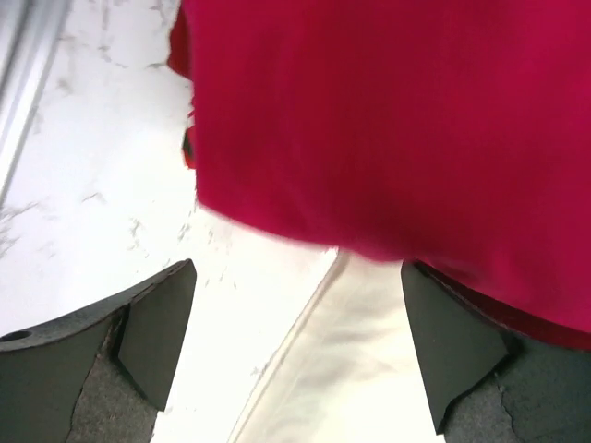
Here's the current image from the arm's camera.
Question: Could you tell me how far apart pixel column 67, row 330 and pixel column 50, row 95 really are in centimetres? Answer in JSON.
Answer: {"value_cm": 21.0}

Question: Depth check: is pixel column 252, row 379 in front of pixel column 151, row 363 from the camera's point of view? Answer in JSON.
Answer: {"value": false}

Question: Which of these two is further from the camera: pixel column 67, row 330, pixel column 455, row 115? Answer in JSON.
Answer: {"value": "pixel column 455, row 115"}

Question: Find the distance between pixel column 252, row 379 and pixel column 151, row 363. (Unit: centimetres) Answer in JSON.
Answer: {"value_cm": 22.2}

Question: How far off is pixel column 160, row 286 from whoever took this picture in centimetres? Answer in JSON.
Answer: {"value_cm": 11.2}

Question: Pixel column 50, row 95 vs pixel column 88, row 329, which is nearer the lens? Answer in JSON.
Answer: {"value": "pixel column 88, row 329"}

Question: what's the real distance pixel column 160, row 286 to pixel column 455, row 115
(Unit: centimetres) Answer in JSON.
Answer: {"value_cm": 10.9}

